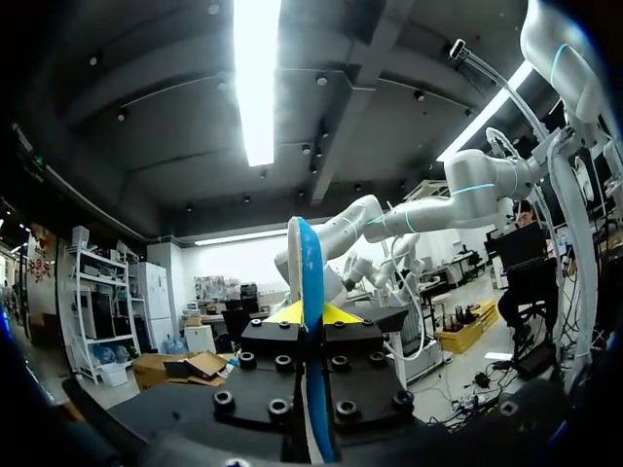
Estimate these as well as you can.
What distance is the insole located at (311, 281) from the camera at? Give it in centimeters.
9.9cm, roughly.
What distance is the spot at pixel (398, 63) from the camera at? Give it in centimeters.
161.5cm, roughly.
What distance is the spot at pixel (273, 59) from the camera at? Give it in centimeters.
106.4cm, roughly.
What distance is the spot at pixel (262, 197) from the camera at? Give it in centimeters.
474.7cm, roughly.
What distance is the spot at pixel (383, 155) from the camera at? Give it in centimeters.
400.9cm, roughly.
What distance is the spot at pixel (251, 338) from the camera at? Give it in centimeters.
7.3cm, roughly.
